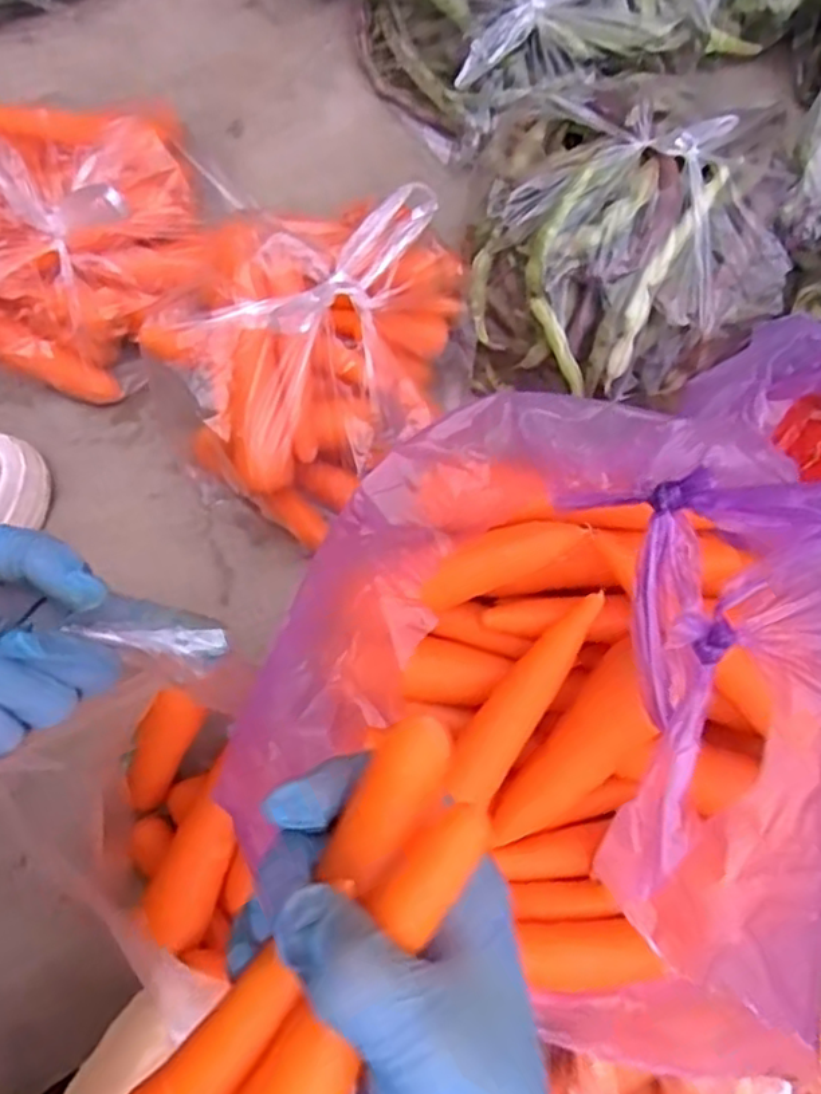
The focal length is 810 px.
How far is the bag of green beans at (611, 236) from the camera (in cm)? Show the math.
Edges: (471, 265), (791, 265)
Actual size: about 23.9 cm
Size in the image = 791 - 471 = 320 px
Depth = focal length * actual size / size in the image = 810 * 23.9 / 320 = 60.5 cm
